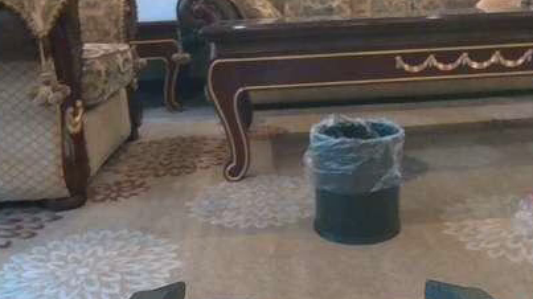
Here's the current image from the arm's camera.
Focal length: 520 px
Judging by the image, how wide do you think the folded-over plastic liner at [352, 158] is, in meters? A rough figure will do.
0.22 meters.

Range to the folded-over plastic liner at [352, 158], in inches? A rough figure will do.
48 inches.

